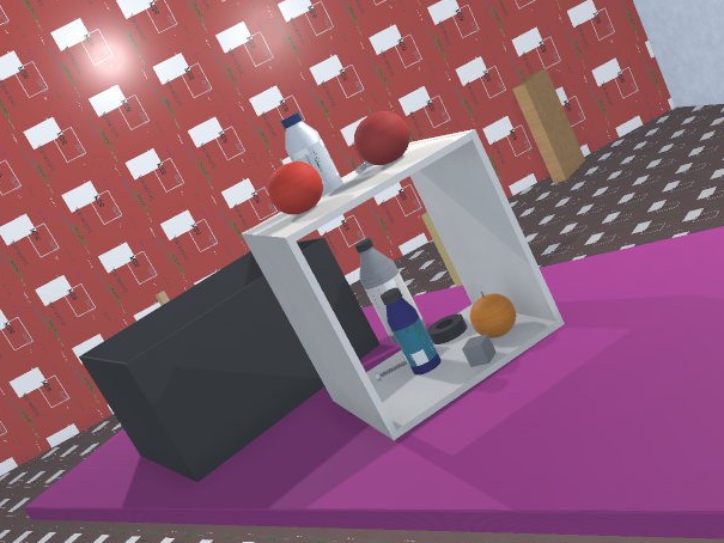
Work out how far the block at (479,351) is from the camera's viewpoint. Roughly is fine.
1.2 m
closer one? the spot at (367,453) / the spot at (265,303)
the spot at (367,453)
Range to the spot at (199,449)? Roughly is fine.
1.3 m
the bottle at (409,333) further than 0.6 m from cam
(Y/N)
Y
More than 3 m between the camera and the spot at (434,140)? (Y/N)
N
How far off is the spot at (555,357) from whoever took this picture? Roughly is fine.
1.1 m
